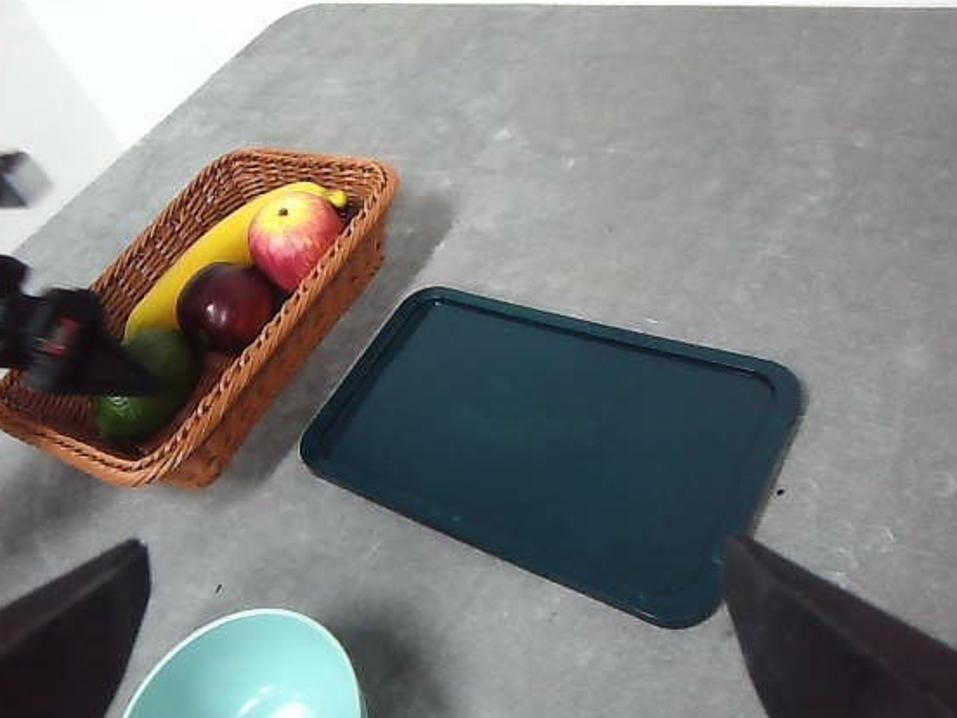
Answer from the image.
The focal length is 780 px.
If the gripper's shell got scuffed by the red apple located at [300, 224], which side, right or left in the camera's view, would the scuff least likely be on?
Right.
Which vertical edge of the frame is the closest one to the bowl located at [253, 704], right or left?
Left.
